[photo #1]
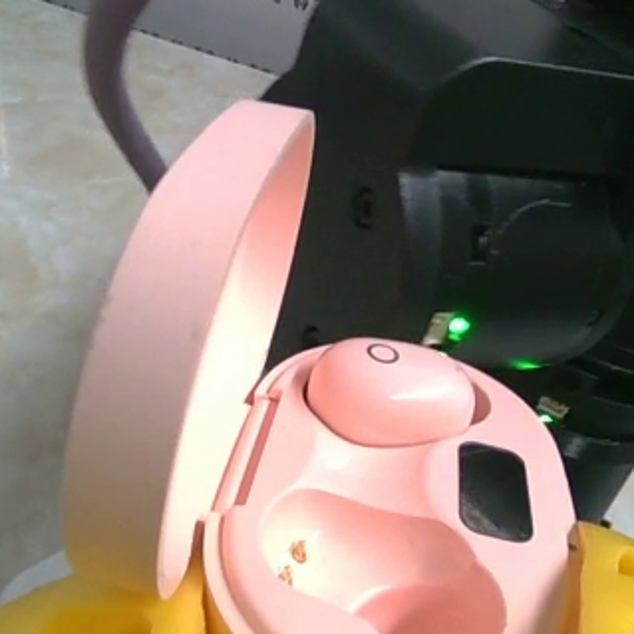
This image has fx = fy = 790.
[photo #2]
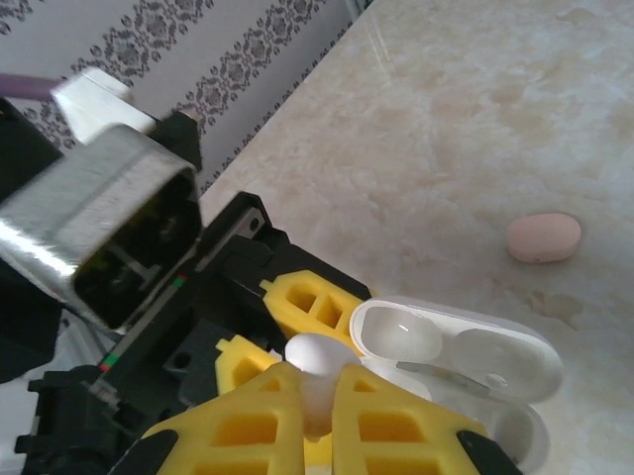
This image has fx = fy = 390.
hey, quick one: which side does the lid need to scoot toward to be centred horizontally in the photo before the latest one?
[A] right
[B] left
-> [A] right
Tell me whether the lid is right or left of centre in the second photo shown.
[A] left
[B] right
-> [B] right
